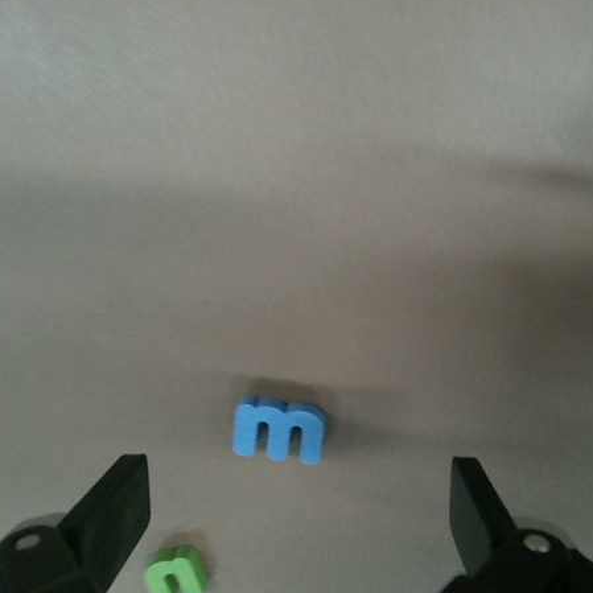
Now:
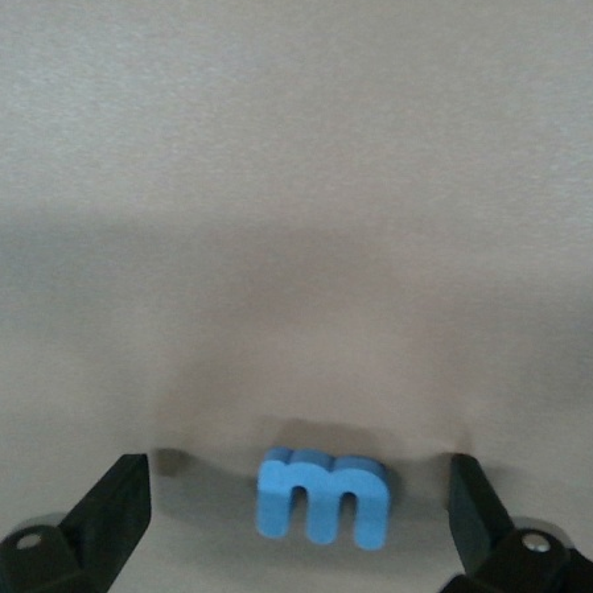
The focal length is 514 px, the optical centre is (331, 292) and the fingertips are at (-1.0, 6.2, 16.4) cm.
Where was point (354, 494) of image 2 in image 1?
[300, 428]
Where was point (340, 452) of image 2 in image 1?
[291, 399]
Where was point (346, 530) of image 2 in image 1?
[294, 452]
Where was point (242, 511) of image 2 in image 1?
[222, 439]
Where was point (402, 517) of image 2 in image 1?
[332, 442]
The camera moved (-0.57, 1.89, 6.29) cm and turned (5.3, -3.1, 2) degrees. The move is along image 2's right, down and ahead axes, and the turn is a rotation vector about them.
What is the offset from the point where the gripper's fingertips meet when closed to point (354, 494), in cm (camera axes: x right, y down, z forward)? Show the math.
Match in image 1: (300, 428)
Lens distortion: small
With the camera's turn undone = (300, 428) rotated by (-5.3, 3.1, -2) degrees = (333, 481)
Disparity in x = 333 - 354 = -21 px
Pixels from centre = 333 - 331 = 2 px
Depth = (focal length * move right - pixels from centre * move ahead) / disparity = (514 * (-0.57) - 2 * 6.29) / (-21) = (-292.98 - 12.58) / (-21) = -305.56 / (-21) = 14.6 cm
Right of the camera = (x - centre x) * depth / focal length = (354 - 331) * 14.6 / 514 = 0.7 cm
Down from the camera = (y - centre y) * depth / focal length = (494 - 292) * 14.6 / 514 = 5.7 cm
Offset = (right, down, depth) - fingertips = (0.7, 5.7, 14.6) - (-1.0, 6.2, 16.4) = (1.7, -0.5, -1.8) cm
Between the fingers? yes
